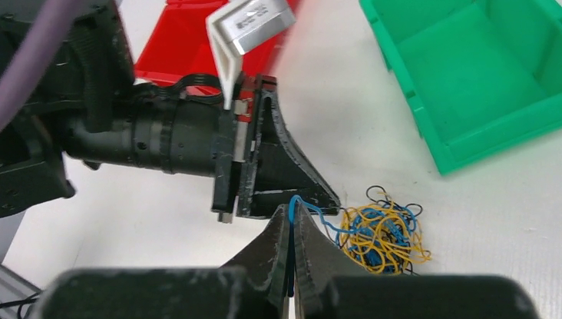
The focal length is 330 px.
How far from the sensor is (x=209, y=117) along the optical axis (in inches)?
8.97

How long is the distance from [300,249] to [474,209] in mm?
251

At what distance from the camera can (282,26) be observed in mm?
202

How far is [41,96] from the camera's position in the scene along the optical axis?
197 millimetres

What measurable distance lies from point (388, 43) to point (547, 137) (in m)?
0.159

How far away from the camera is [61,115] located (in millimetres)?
219

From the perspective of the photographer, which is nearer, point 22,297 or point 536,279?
point 536,279

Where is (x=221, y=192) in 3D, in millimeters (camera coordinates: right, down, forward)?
(-40, 23, 229)

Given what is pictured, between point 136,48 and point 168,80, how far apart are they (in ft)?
0.927

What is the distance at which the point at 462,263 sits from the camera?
10.63 inches

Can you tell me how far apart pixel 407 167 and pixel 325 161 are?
0.089 meters

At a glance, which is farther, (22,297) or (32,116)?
(22,297)

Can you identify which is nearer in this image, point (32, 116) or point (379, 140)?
point (32, 116)

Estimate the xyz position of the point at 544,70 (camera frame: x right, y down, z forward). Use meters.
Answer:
(0.220, -0.074, 0.267)

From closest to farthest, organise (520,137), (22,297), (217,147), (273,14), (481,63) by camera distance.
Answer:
(273,14) < (217,147) < (520,137) < (481,63) < (22,297)

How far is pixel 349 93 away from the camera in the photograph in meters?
0.385

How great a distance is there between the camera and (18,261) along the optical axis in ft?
1.945

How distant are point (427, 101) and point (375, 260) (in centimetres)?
16.8

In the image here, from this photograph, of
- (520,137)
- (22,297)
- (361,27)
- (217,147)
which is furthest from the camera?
(22,297)

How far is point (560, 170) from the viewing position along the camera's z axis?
260mm

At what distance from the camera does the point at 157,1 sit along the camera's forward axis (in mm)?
681

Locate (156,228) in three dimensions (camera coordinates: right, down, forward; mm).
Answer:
(-170, 95, 457)

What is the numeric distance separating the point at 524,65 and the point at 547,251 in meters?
0.167
